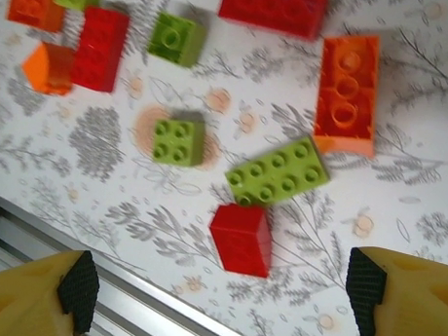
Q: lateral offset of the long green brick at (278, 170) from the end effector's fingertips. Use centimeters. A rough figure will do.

right 4

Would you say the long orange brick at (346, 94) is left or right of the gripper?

right

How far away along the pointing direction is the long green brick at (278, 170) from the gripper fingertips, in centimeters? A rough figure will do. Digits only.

14

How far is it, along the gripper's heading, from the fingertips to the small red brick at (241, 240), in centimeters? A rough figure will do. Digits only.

11

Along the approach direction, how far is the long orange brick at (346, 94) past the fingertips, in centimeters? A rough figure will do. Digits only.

13

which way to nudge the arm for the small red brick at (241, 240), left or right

right

